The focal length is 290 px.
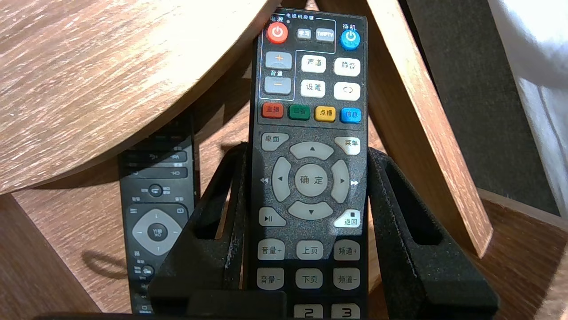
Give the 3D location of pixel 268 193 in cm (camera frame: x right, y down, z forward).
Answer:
(-0.5, 0.9, 8.7)

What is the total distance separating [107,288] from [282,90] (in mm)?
216

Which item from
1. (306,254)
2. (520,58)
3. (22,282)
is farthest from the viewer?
(520,58)

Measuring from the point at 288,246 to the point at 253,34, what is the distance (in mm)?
74

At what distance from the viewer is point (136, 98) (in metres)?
0.10

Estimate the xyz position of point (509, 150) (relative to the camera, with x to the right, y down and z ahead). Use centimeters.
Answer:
(32.6, -1.8, 41.7)

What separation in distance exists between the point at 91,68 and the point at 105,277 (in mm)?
179

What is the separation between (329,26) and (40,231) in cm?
23.9

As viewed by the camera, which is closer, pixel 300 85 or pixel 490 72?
pixel 300 85

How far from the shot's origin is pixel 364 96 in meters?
0.09

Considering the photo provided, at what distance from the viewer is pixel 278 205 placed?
0.286ft

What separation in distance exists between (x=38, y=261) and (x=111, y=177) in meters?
0.07

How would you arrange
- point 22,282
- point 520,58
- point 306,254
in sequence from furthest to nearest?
point 520,58 > point 22,282 > point 306,254

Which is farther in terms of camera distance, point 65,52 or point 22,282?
point 22,282

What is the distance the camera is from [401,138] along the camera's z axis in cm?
17.4

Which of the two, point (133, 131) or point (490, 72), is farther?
point (490, 72)

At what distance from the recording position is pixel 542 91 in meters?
0.33

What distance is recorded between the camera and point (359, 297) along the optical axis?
0.09m

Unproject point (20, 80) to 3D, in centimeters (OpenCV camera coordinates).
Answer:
(-8.7, -2.7, 9.5)

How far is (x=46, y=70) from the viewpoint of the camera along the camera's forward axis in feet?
0.31

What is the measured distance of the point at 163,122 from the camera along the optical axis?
4.21 inches

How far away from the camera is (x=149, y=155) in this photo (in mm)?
184

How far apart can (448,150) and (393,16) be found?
7.0cm
